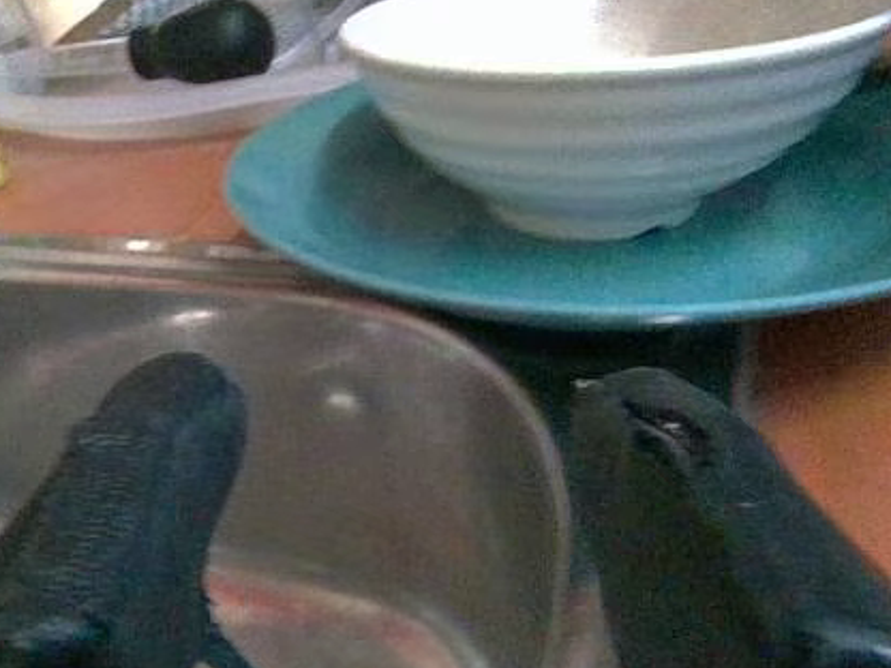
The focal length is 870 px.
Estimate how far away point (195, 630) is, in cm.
8.3
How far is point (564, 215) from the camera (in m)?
0.245
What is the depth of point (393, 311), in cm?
26.3
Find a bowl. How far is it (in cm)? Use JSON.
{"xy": [613, 76], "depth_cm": 18.7}
